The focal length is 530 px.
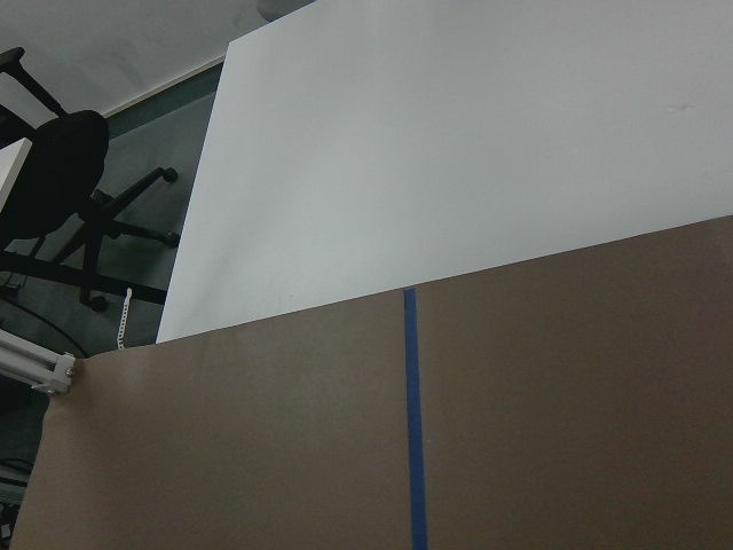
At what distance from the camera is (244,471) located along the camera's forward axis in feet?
1.287

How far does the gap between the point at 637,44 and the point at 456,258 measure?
0.271 meters

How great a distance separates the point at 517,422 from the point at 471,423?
2.8 cm

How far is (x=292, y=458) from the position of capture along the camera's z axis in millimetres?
379

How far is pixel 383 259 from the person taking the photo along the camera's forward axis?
1.668 ft

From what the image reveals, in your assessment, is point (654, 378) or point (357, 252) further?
point (357, 252)

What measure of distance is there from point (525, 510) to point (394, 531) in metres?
0.080

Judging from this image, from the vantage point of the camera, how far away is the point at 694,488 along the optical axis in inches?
10.77

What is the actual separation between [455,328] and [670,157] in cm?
23.8

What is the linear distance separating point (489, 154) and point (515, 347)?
0.240 metres

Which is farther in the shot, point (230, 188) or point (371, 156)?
point (230, 188)

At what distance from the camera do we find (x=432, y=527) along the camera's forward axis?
317 millimetres

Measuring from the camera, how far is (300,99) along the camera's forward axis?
69.3cm

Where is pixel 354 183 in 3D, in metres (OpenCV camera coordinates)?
(-0.014, -0.102, 0.576)

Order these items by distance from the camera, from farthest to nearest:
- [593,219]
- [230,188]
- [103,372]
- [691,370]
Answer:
[230,188], [103,372], [593,219], [691,370]

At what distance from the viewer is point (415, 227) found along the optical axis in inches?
20.09

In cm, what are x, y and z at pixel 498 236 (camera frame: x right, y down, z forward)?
(11.4, -3.6, 46.3)

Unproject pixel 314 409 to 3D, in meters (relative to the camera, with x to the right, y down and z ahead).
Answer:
(-0.038, 0.096, 0.388)

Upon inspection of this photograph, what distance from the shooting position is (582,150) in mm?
473

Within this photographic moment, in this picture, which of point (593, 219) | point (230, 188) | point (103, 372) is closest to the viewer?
point (593, 219)

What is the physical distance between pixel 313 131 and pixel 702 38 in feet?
1.339

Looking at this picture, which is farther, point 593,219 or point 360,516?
point 593,219

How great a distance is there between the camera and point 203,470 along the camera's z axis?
409 millimetres
